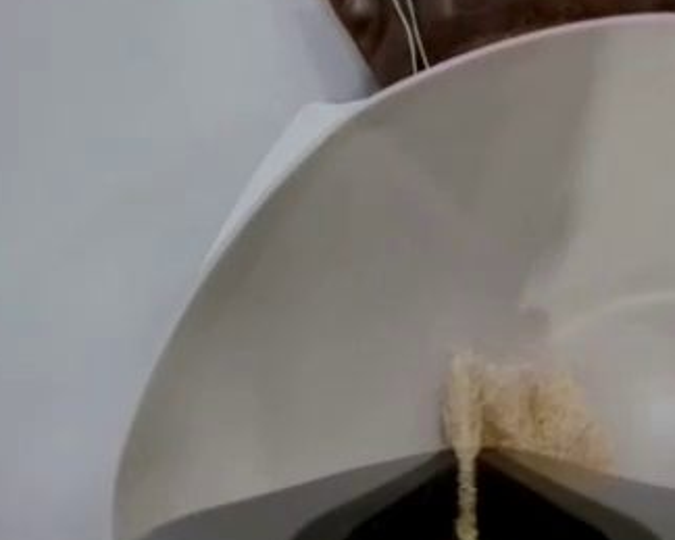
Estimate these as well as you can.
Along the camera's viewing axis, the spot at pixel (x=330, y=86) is 0.287 meters out.
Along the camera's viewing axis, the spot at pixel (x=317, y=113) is 0.223 meters out.
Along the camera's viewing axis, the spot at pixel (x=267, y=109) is 0.239 meters out.
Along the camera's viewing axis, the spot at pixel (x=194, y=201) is 0.205 meters out.
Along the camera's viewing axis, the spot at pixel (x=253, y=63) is 0.224 meters out.
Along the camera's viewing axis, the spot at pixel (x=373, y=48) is 0.290 meters out.
